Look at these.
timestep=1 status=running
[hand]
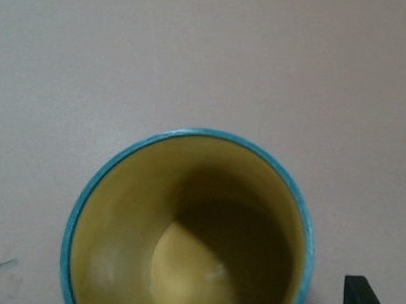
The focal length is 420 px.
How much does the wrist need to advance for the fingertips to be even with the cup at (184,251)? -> ~4.6 centimetres
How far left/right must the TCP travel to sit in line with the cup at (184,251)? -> Left: 2.2 centimetres
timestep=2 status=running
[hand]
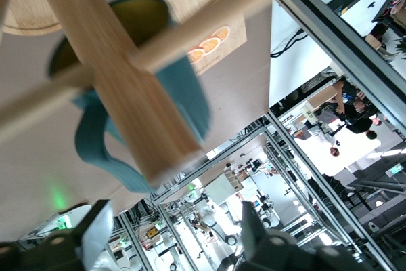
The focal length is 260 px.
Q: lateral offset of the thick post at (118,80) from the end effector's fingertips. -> Left: 1.7 centimetres
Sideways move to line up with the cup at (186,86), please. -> Right: 0.8 centimetres
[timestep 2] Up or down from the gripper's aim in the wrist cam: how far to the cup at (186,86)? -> Up: 8.2 centimetres
